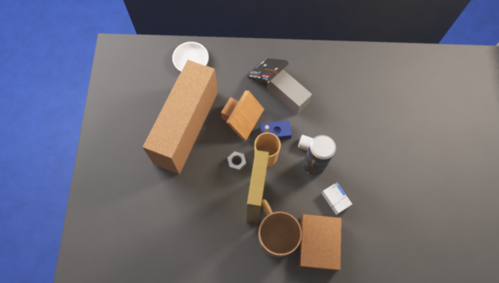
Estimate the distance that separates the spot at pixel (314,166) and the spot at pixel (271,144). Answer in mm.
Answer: 126 mm.
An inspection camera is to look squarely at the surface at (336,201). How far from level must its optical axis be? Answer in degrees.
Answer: 90 degrees.
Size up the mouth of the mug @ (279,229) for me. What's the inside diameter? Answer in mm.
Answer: 83 mm.
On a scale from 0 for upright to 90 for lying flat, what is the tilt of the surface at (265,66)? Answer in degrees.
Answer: 45 degrees.
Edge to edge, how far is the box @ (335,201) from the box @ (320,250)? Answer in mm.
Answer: 12 mm.
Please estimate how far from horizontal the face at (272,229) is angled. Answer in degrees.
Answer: 0 degrees.
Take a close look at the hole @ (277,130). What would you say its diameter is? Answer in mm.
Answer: 19 mm.
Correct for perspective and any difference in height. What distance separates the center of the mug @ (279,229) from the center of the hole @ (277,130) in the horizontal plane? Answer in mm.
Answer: 247 mm.
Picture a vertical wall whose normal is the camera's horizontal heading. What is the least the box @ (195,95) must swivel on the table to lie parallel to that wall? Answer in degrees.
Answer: 69 degrees.
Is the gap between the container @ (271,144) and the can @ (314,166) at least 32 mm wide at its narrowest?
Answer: Yes.
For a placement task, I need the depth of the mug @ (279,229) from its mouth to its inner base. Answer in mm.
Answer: 72 mm.
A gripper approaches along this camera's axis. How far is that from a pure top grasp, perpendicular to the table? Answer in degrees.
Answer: 21 degrees.
